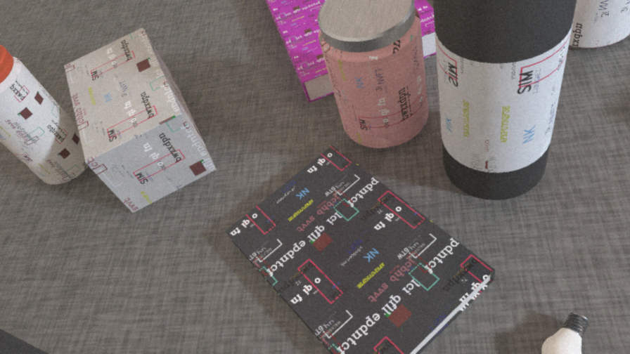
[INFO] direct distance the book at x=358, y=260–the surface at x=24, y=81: 36.3 centimetres
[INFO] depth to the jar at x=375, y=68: 42.2 centimetres
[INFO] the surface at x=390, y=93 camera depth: 44.6 centimetres
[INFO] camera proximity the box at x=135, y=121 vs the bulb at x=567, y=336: the bulb
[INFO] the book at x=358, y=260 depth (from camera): 42.2 centimetres
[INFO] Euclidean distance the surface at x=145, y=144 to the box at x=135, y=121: 2.4 centimetres
